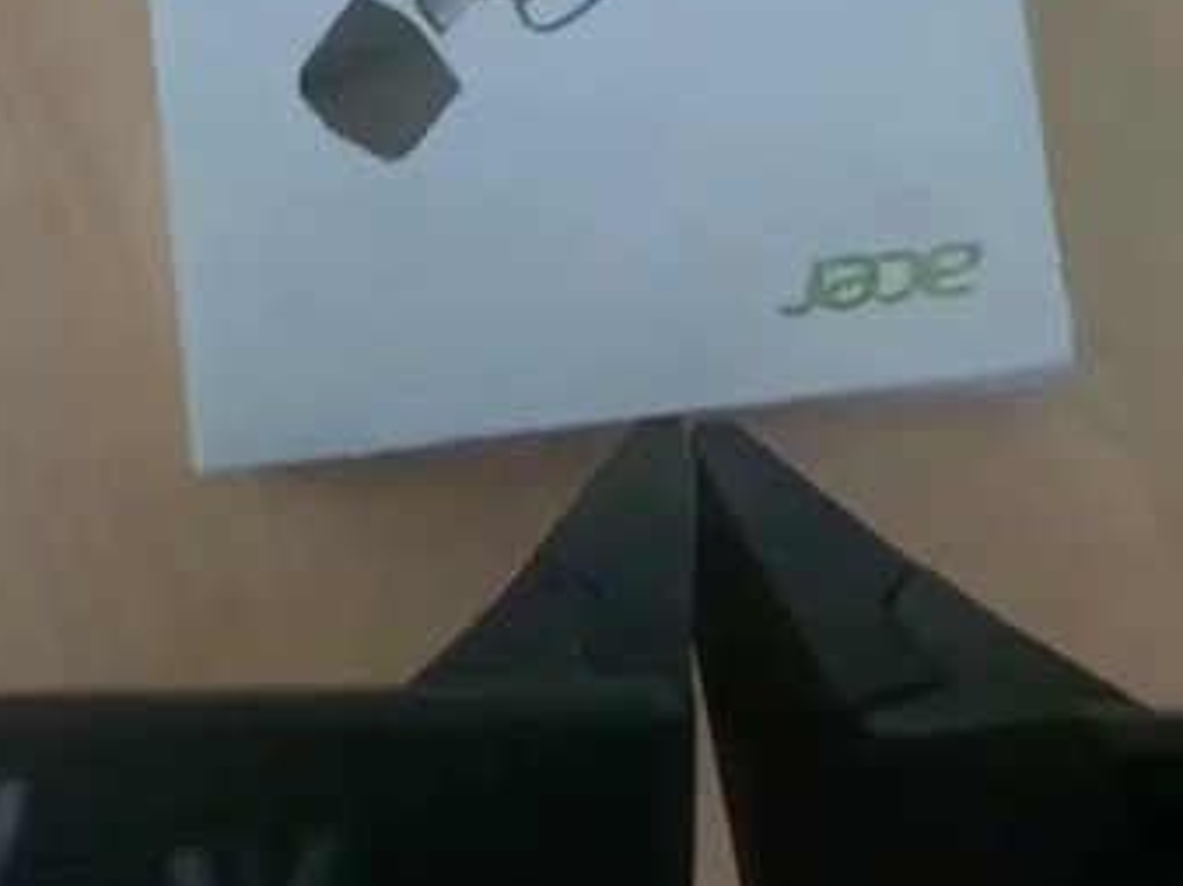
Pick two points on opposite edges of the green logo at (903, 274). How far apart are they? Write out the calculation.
Actual span: about 1.7 cm
Opposite edges: (807, 287), (980, 265)
Apparent span = sqrt((980 - 807)^2 + (287 - 265)^2) = 174 px
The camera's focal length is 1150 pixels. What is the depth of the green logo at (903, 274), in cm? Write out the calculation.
Distance from the camera = focal length * actual span / apparent span = 1150 * 1.7 / 174 = 11.2 cm
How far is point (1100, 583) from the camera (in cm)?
12.3
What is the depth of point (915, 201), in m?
0.11
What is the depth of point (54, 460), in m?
0.12
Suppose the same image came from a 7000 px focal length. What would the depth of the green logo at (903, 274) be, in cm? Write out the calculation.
Distance from the camera = focal length * actual span / apparent span = 7000 * 1.7 / 174 = 68.4 cm
